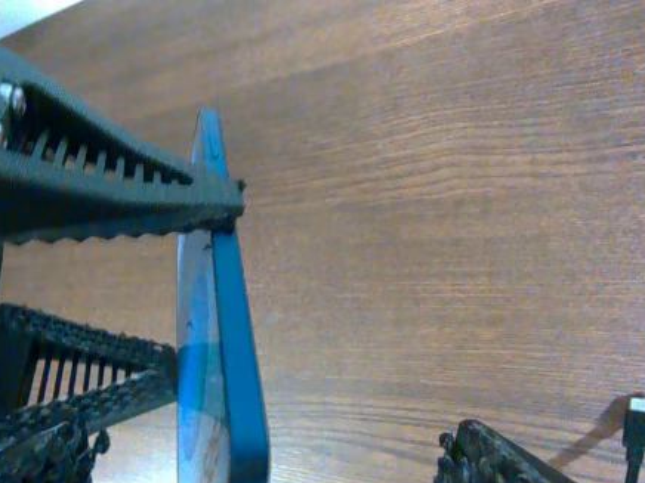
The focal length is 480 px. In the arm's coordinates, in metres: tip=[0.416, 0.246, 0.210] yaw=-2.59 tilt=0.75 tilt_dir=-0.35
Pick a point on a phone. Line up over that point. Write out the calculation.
Phone: pixel (221, 414)
Going straight down, the gripper lands at: (272, 440)
Offset right in the image ≈ -0.009 m
Offset up in the image ≈ 0.005 m
Image right, in the arm's axes = (cos(yaw), sin(yaw)) = (cos(-2.59), sin(-2.59)) = (-0.852, -0.524)
Image up, in the arm's axes = (-sin(yaw), cos(yaw)) = (0.524, -0.852)
Move = offset right * image right + offset up * image up = -0.009 * (-0.852, -0.524) + 0.005 * (0.524, -0.852) = (0.010, 0.000) m
Target = tip + move = (0.416, 0.246) + (0.010, 0.000) = (0.426, 0.246) m
Length of the move = sqrt(0.010^2 + 0.000^2) = 0.010 m
Already lined up (within 0.02 m)? 0.010 < 0.02, so yes
